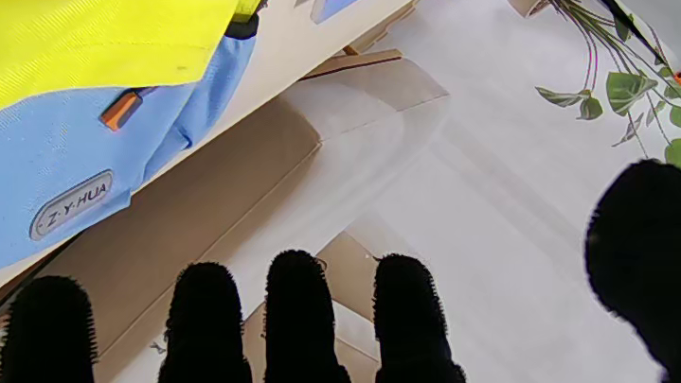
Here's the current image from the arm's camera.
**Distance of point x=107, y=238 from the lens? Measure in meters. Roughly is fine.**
The camera is 0.53 m from point x=107, y=238.

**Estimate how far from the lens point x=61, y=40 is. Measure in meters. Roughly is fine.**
It's 0.19 m away.

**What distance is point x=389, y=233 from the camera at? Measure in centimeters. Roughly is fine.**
62 cm from the camera.

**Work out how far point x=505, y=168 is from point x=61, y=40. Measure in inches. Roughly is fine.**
About 26 in.

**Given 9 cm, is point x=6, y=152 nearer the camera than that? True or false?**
False

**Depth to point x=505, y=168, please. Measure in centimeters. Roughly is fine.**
That's 75 cm.

